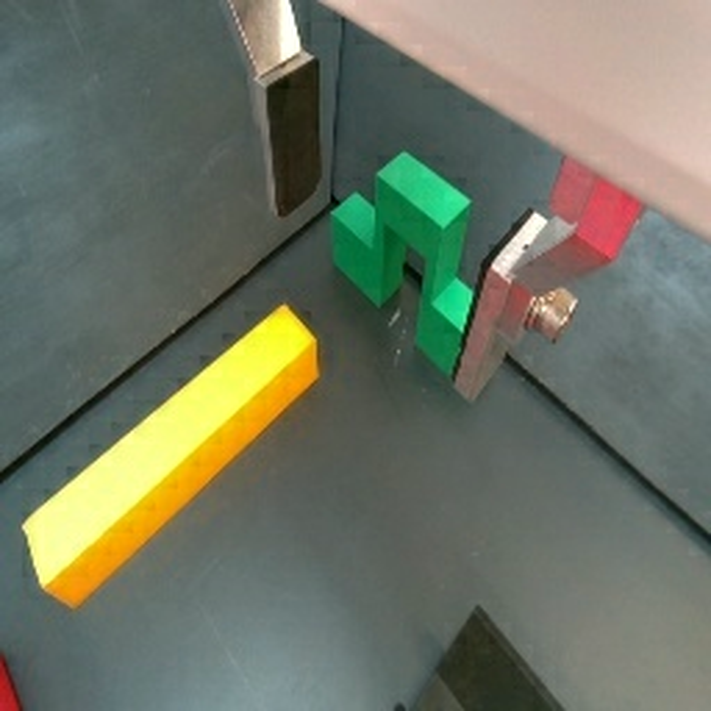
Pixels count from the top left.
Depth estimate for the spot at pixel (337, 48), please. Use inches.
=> I'd say 14.8 in.
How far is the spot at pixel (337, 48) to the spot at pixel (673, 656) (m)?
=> Close to 0.409 m.
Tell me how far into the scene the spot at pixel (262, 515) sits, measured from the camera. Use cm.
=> 29.8 cm or so.
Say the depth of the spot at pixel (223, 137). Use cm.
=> Roughly 37.4 cm.
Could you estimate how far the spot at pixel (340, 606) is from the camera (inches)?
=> I'd say 10.6 in.
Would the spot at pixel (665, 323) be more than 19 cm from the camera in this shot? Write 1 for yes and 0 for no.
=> 1
